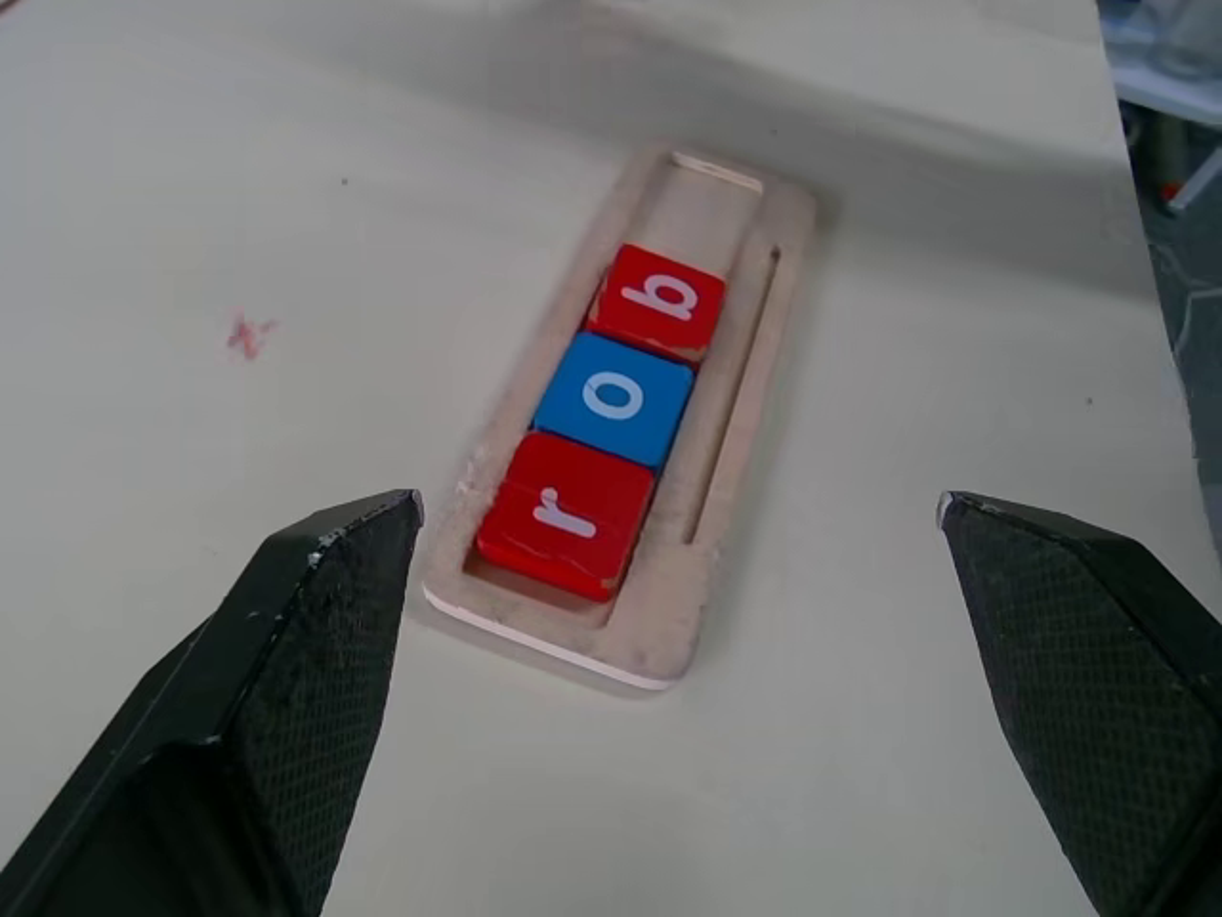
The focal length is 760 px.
Estimate the blue block at (617, 400)'s real width, not how big it looks in the image. Tell me briefly.
Answer:
In reality, the blue block at (617, 400) is 3.2 cm wide.
depth from camera for the blue block at (617, 400)
Tell me briefly.
Answer:
From where the picture was taken, the blue block at (617, 400) is about 18.2 cm away.
